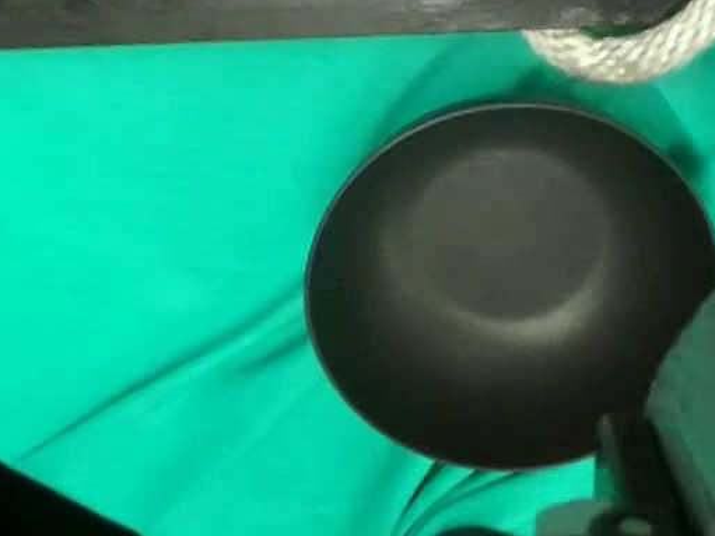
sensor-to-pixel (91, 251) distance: 19.5 inches
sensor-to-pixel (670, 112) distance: 16.8 inches
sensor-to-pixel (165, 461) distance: 21.9 inches
